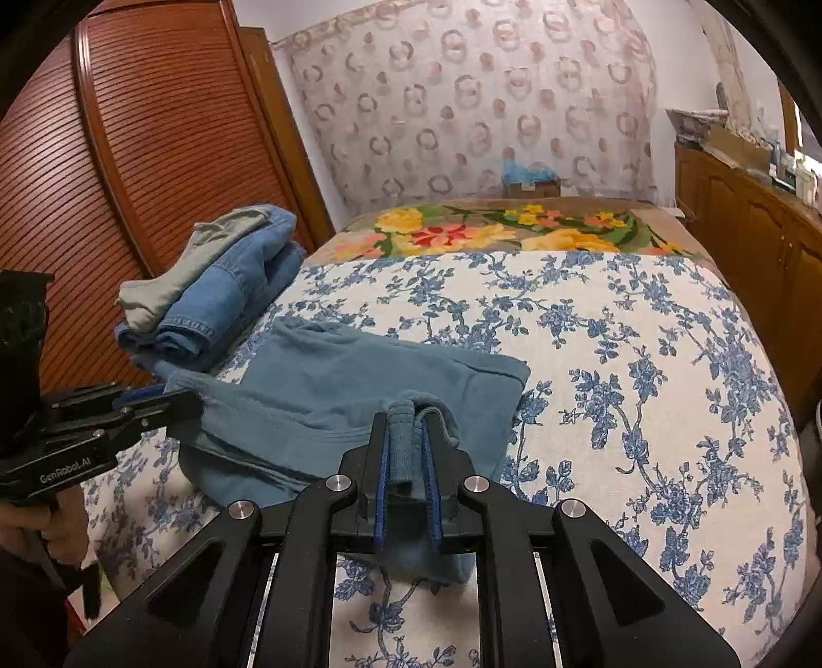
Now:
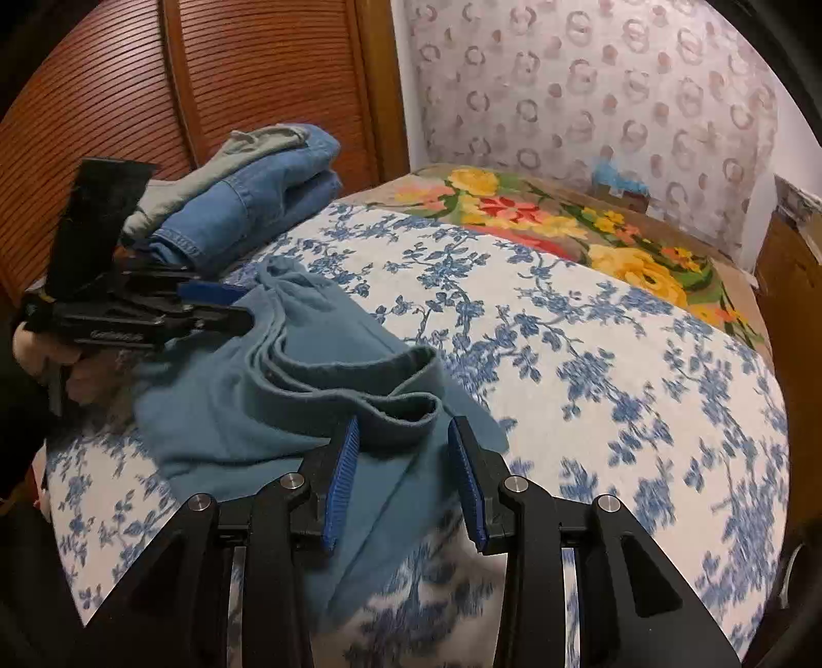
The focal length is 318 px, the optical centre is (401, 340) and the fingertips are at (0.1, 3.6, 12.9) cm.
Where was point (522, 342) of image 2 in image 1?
[505, 315]
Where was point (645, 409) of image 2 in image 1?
[609, 323]
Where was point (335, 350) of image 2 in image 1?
[377, 360]
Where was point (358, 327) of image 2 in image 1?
[383, 343]
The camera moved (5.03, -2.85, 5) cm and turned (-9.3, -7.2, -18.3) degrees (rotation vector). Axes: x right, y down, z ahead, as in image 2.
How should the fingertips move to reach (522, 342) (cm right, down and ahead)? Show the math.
Match in image 1: (505, 315)
Lens distortion: small
Without the rotation = (505, 315) rotated by (9.3, 7.2, 18.3) degrees = (565, 304)
Disparity in x = 565 - 522 = 43 px
Pixels from centre = 565 - 401 = 164 px
Depth = (focal length * move right - pixels from centre * move ahead) / disparity = (318 * 5.03 - 164 * 5) / 43 = (1599.54 - 820) / 43 = 779.54 / 43 = 18.1 cm
Right of the camera ~ 7.2 cm
Down from the camera ~ 0.2 cm
Offset = (right, down, depth) - fingertips = (7.2, 0.2, 18.1) - (0.1, 3.6, 12.9) = (7.1, -3.4, 5.2) cm
Would closing now pinch that exact spot? no
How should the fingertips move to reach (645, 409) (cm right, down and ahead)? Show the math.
Match in image 1: (609, 323)
Lens distortion: too large to triangulate
Depth ~ 13.8 cm
Right of the camera ~ 13.9 cm
Down from the camera ~ 4.0 cm
Offset = (right, down, depth) - fingertips = (13.9, 4.0, 13.8) - (0.1, 3.6, 12.9) = (13.8, 0.4, 0.9) cm
Would closing now pinch that exact spot? no
